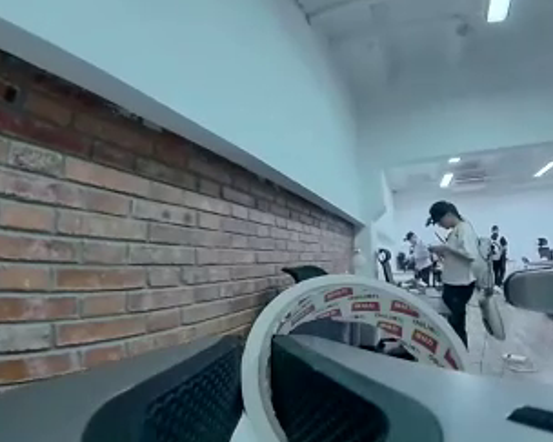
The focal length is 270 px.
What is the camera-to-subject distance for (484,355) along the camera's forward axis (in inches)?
93.57

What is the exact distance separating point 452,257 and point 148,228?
7.412 feet

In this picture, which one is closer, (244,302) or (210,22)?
(210,22)

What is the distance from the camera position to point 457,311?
1981 millimetres

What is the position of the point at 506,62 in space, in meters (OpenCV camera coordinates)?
(2.914, -1.919, 2.538)

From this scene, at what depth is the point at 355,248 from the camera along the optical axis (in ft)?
10.25

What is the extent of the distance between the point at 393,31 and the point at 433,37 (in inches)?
28.61

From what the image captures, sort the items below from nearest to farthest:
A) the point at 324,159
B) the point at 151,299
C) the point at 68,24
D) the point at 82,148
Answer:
the point at 68,24
the point at 82,148
the point at 151,299
the point at 324,159

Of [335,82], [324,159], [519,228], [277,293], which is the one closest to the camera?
[277,293]

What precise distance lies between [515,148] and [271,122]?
3216mm

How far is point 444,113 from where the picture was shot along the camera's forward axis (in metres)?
2.89

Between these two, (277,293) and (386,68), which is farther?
(386,68)

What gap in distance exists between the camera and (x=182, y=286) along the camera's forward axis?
790 mm

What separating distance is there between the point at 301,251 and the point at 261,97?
0.95 m

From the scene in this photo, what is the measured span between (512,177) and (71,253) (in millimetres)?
6807

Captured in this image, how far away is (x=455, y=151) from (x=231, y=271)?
10.064 ft

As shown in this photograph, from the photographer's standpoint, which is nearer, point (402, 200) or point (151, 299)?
point (151, 299)

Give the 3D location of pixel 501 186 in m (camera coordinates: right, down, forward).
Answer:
(4.626, -0.636, 4.746)

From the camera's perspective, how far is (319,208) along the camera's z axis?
2.04m

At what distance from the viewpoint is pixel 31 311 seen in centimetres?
41.2

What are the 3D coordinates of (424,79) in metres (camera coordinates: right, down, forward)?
(1.897, -1.767, 2.980)

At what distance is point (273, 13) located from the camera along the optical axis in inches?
48.37

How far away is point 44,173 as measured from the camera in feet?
1.48
